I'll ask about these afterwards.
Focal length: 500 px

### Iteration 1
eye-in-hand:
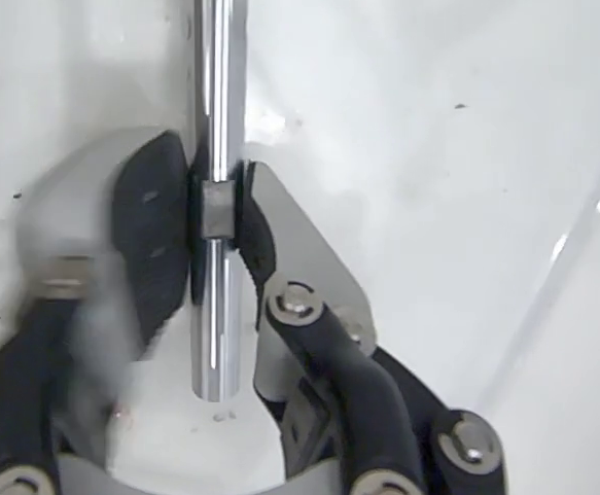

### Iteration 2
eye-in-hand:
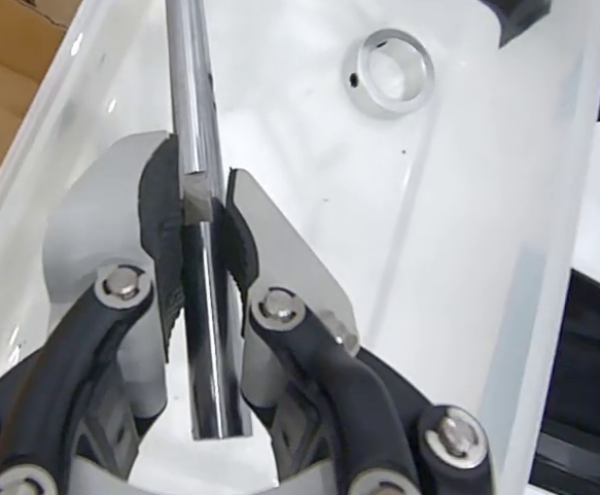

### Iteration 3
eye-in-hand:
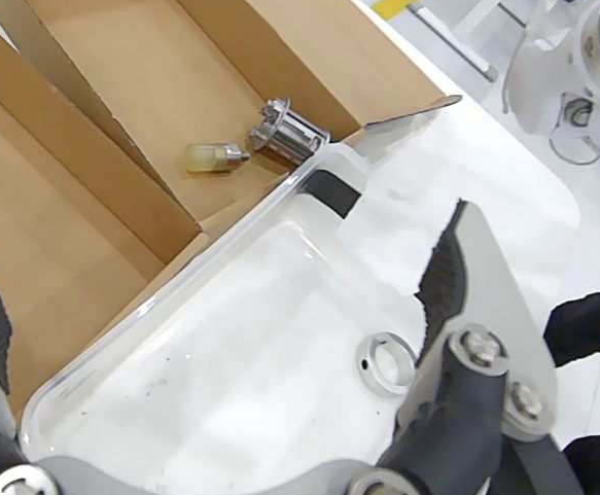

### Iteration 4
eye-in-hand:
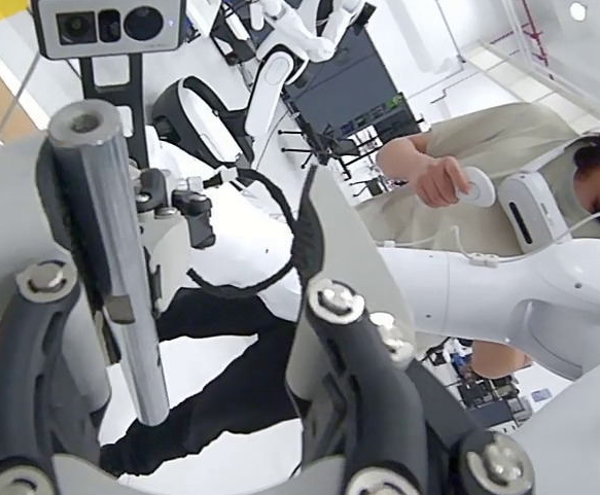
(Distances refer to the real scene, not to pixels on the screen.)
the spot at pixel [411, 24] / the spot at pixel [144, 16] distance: 753.3 cm
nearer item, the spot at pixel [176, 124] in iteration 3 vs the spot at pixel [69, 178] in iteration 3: the spot at pixel [69, 178] in iteration 3
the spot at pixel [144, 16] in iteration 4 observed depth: 19.1 cm
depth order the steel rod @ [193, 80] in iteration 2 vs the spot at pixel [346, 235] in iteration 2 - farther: the spot at pixel [346, 235] in iteration 2
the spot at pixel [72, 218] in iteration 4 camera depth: 10.3 cm
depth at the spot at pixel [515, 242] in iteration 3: 61.4 cm
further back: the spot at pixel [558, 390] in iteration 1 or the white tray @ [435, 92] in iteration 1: the spot at pixel [558, 390] in iteration 1
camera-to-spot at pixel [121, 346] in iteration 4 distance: 14.3 cm
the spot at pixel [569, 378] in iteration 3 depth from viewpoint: 171.0 cm
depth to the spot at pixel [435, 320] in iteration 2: 29.9 cm
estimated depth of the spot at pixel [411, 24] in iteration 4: 690.5 cm
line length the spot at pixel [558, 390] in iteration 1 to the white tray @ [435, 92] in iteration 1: 10.7 cm
